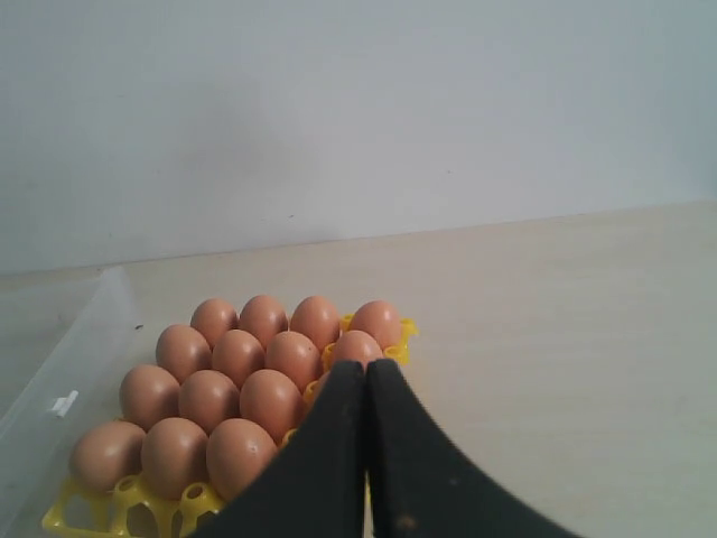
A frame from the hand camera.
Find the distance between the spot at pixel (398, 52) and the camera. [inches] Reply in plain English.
The depth of the spot at pixel (398, 52) is 24.2in.
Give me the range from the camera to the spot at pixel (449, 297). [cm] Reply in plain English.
Looking through the camera, the spot at pixel (449, 297) is about 57.7cm away.
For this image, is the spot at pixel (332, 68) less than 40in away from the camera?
yes
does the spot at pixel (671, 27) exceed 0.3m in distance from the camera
yes
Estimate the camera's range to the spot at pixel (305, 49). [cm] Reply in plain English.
From the lens, the spot at pixel (305, 49) is about 61.4cm away.
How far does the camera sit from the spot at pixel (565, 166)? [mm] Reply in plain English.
The spot at pixel (565, 166) is at a depth of 683mm.
